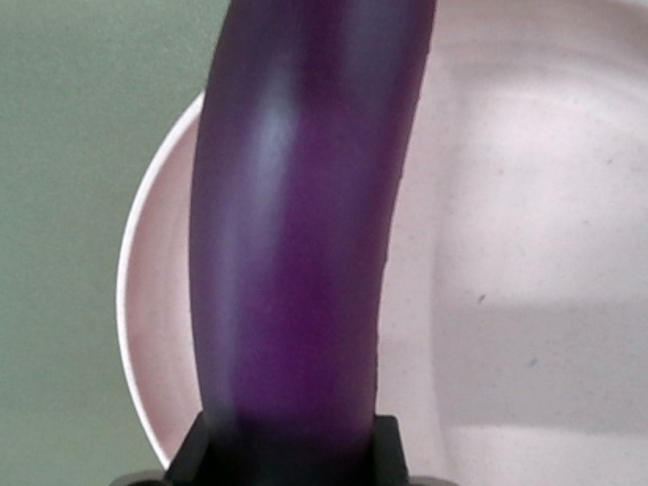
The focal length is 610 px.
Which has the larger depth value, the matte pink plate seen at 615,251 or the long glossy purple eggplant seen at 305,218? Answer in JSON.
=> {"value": "matte pink plate"}
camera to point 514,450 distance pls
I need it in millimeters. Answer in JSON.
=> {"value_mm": 174}
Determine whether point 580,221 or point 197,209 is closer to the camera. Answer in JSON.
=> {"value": "point 197,209"}
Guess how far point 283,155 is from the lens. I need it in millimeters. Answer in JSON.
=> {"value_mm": 98}
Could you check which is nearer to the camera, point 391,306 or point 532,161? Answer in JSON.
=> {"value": "point 532,161"}
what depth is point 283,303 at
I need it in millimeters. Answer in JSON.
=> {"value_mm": 107}
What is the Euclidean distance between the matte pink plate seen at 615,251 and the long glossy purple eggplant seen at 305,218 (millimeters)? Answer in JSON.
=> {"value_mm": 88}
